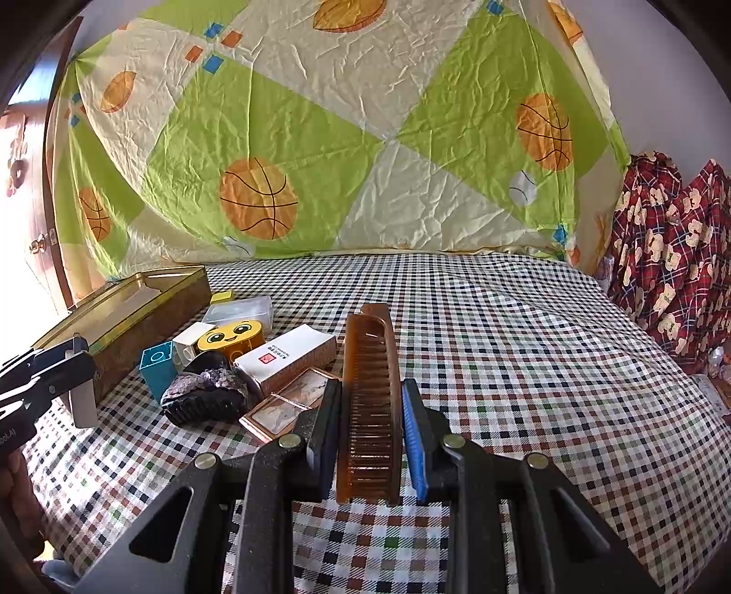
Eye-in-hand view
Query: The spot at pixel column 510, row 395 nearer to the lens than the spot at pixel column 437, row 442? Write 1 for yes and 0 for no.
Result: 0
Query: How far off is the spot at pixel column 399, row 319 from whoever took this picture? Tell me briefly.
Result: Roughly 30.0 cm.
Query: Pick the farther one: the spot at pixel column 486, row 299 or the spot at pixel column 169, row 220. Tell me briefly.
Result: The more distant is the spot at pixel column 169, row 220.
